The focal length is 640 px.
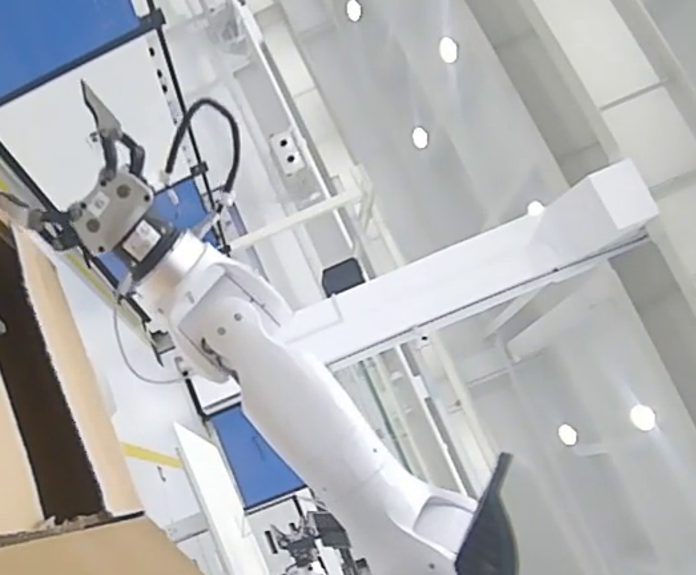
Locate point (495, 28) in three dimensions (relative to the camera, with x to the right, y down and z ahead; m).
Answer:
(1.117, -2.040, 6.044)

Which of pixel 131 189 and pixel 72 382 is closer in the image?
pixel 72 382

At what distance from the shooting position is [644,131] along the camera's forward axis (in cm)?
537.7

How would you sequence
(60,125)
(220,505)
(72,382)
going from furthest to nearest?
(60,125), (220,505), (72,382)

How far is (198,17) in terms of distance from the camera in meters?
6.671

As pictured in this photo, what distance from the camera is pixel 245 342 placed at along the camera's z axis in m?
0.564

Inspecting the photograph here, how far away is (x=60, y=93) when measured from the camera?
3.093 metres

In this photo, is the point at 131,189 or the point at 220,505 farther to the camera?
the point at 220,505

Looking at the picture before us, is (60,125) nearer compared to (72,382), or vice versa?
(72,382)

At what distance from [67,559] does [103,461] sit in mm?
155

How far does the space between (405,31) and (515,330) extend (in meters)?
3.098

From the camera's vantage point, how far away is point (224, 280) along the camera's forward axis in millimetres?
580

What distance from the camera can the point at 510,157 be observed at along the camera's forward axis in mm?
6302

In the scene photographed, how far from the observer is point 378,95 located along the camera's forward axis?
23.785ft

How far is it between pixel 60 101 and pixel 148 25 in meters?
0.573

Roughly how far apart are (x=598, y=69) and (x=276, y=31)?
3.380m

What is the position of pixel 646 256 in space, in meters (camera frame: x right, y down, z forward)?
(2.213, -0.190, 5.663)

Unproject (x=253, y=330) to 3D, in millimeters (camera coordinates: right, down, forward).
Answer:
(-80, 36, 567)

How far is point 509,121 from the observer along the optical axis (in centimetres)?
624.2

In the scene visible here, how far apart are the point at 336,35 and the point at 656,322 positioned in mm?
4191

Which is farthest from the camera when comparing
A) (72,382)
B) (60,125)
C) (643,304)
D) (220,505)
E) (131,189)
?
(643,304)

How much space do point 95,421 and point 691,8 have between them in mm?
5649

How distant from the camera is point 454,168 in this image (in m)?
6.958
